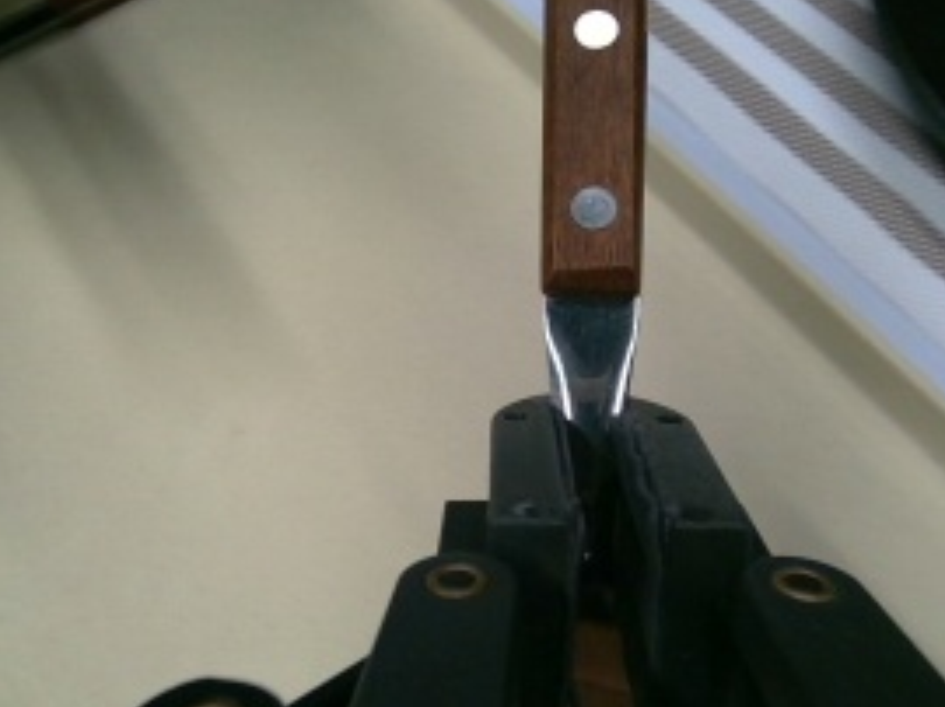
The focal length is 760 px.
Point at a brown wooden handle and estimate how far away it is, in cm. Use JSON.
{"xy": [596, 78], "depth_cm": 8.1}
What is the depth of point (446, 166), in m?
0.217
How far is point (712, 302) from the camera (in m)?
0.193
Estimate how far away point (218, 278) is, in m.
0.210
